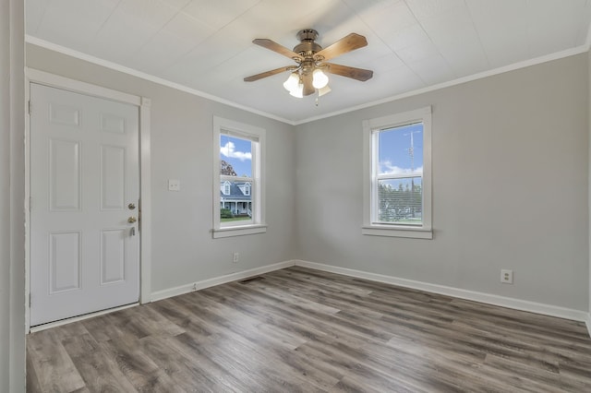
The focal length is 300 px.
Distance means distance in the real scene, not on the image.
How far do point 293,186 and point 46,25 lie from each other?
348cm

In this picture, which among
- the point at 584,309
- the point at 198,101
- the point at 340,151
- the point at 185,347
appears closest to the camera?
the point at 185,347

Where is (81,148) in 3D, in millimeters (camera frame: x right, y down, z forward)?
(-1979, -449, 2791)

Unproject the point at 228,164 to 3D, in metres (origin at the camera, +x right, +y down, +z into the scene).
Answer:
(-0.92, -0.44, 4.16)

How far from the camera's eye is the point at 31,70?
252 cm

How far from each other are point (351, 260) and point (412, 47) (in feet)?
9.11

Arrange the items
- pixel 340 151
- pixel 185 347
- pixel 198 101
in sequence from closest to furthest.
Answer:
pixel 185 347 → pixel 198 101 → pixel 340 151

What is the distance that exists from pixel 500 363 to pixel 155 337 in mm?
2546

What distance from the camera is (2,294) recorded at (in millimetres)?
385

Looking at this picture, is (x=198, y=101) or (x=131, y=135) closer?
(x=131, y=135)

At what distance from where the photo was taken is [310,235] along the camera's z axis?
4.81m

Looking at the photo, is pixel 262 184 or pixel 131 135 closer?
pixel 131 135

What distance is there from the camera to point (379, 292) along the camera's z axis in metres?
3.54

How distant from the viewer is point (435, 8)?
2139mm

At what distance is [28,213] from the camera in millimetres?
2521

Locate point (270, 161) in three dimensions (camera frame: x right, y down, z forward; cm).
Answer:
(-39, -53, 464)

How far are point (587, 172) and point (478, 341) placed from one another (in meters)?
1.81

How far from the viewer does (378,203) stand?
412 cm

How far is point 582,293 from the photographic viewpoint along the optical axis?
2703mm

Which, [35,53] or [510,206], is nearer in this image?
[35,53]

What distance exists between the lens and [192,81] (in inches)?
134

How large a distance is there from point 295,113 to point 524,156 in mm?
2902

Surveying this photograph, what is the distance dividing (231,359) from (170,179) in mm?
2099
